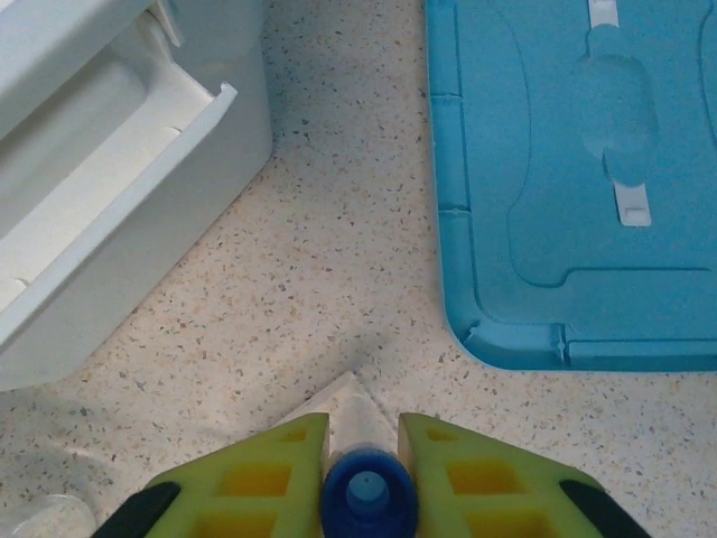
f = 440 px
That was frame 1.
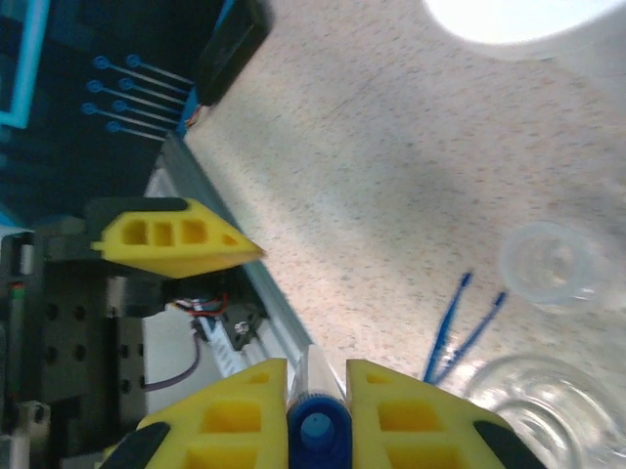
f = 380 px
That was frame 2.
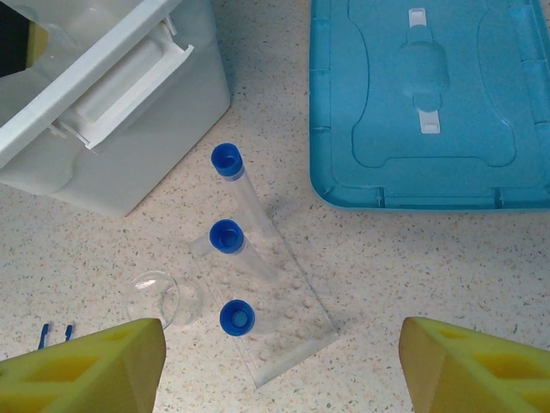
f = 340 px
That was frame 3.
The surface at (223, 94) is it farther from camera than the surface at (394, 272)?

Yes.

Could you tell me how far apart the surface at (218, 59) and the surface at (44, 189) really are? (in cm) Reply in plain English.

About 18.5 cm, straight-line.

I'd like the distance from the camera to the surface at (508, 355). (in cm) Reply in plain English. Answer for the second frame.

The surface at (508, 355) sits about 23.5 cm away.

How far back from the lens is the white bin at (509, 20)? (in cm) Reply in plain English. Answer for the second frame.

About 8.3 cm from the camera.

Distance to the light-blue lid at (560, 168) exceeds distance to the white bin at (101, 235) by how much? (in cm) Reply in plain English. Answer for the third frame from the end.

16.9 cm farther.

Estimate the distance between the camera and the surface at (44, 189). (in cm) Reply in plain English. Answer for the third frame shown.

25.3 cm.

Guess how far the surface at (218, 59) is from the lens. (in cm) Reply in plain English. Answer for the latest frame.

Roughly 31.3 cm from the viewpoint.

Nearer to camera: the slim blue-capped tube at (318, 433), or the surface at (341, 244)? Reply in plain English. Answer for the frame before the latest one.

Going with the slim blue-capped tube at (318, 433).

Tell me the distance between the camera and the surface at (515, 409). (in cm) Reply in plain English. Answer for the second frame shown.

It's 17.7 cm away.

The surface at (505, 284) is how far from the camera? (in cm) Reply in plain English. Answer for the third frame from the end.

Around 25.1 cm.

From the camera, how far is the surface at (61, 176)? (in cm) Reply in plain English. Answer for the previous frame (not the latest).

61.0 cm.

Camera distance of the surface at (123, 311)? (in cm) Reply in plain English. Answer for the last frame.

Looks like 32.2 cm.

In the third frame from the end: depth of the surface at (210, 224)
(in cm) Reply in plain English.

Its depth is about 24.6 cm.

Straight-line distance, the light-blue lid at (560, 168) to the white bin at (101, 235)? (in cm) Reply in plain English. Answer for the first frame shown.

About 25.4 cm.

